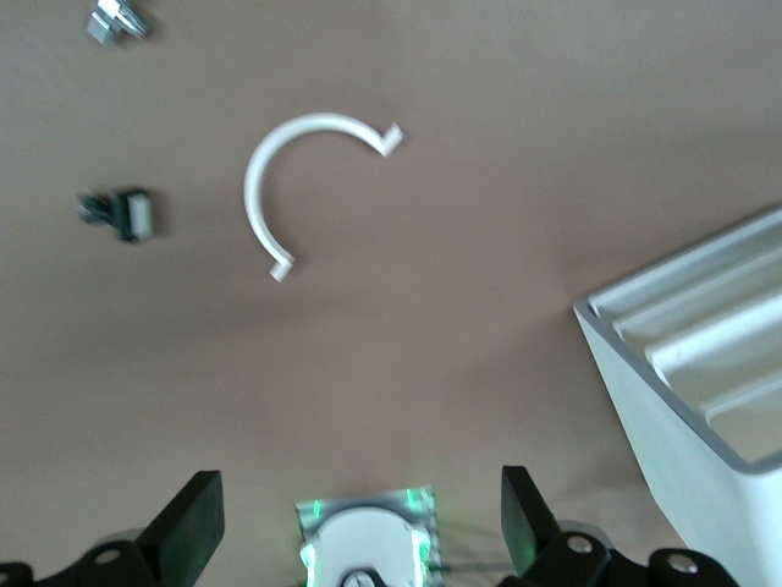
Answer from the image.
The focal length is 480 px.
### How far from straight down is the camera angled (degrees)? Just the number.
23

